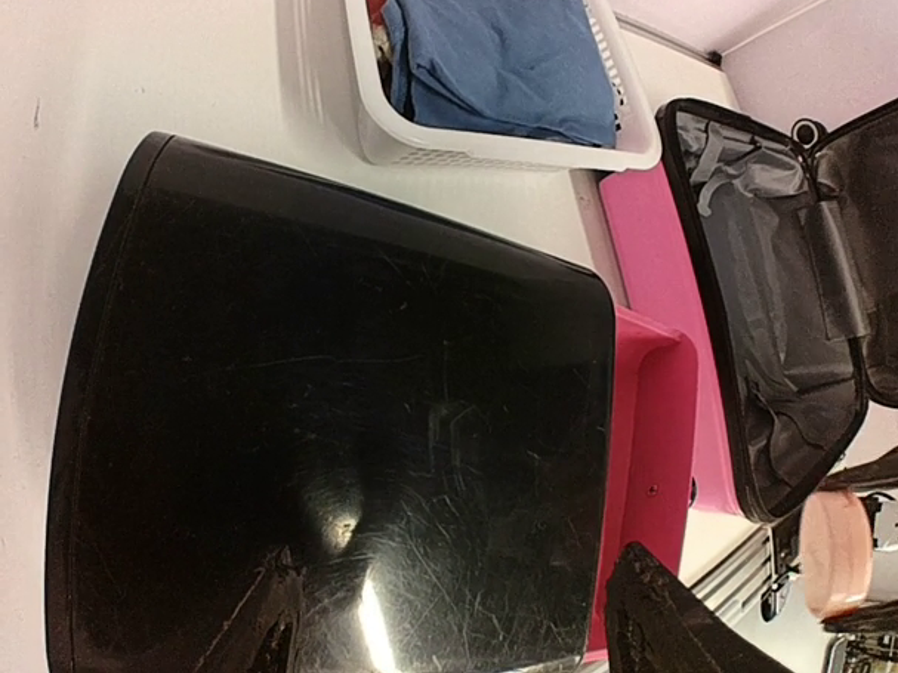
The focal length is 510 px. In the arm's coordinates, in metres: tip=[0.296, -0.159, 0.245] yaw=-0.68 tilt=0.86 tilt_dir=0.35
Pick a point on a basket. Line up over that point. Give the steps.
Basket: at (484, 150)
Going straight down, the gripper lands at: (367, 534)
Error right in the picture ≈ 0.091 m
Error up in the picture ≈ 0.197 m
Picture right, in the arm's axes = (cos(yaw), sin(yaw)) = (cos(-0.68), sin(-0.68)) = (0.778, -0.629)
Picture up, in the arm's axes = (-sin(yaw), cos(yaw)) = (0.629, 0.778)
Move = error right * picture right + error up * picture up = 0.091 * (0.778, -0.629) + 0.197 * (0.629, 0.778) = (0.195, 0.096) m
New position = tip + move = (0.296, -0.159) + (0.195, 0.096) = (0.491, -0.063) m
Distance to move = sqrt(0.195^2 + 0.096^2) = 0.217 m
Lined up already (within 0.02 m)? 0.217 >= 0.02, so no
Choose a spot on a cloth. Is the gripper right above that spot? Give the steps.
Cloth: at (494, 46)
Going straight down, the gripper lands at: (367, 534)
Error right in the picture ≈ 0.122 m
Error up in the picture ≈ 0.323 m
Picture right, in the arm's axes = (cos(yaw), sin(yaw)) = (cos(-0.68), sin(-0.68)) = (0.778, -0.629)
Picture up, in the arm's axes = (-sin(yaw), cos(yaw)) = (0.629, 0.778)
Move = error right * picture right + error up * picture up = 0.122 * (0.778, -0.629) + 0.323 * (0.629, 0.778) = (0.298, 0.175) m
New position = tip + move = (0.296, -0.159) + (0.298, 0.175) = (0.594, 0.016) m
Distance to move = sqrt(0.298^2 + 0.175^2) = 0.346 m
Lined up (within 0.02 m)? 0.346 >= 0.02, so no
